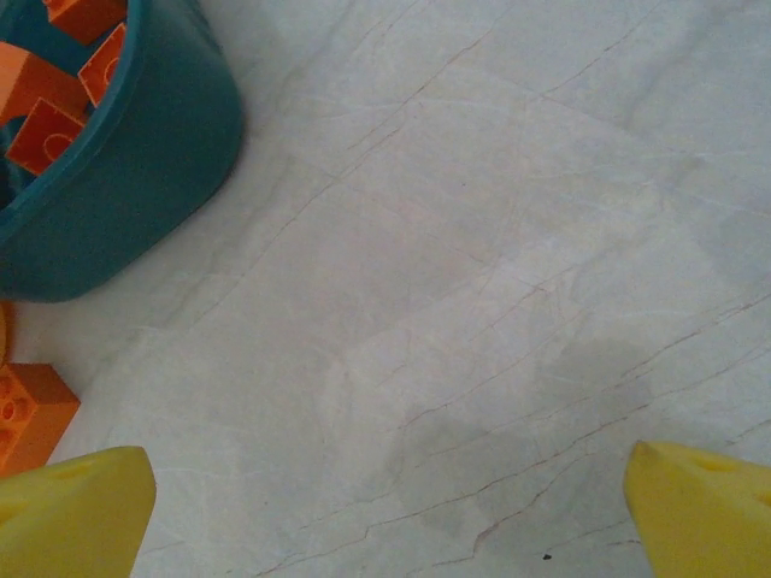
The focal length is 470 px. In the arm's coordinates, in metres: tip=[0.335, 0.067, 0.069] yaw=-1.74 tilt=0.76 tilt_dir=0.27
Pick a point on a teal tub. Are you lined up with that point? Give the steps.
Teal tub: at (153, 153)
Going straight down, the gripper lands at: (458, 442)
Error right in the image ≈ -0.089 m
Error up in the image ≈ 0.094 m
Image right, in the arm's axes = (cos(yaw), sin(yaw)) = (cos(-1.74), sin(-1.74)) = (-0.168, -0.986)
Image up, in the arm's axes = (-sin(yaw), cos(yaw)) = (0.986, -0.168)
Move = error right * image right + error up * image up = -0.089 * (-0.168, -0.986) + 0.094 * (0.986, -0.168) = (0.108, 0.072) m
New position = tip + move = (0.335, 0.067) + (0.108, 0.072) = (0.443, 0.139) m
Distance to move = sqrt(0.108^2 + 0.072^2) = 0.130 m
Lined up (within 0.02 m)? 0.130 >= 0.02, so no
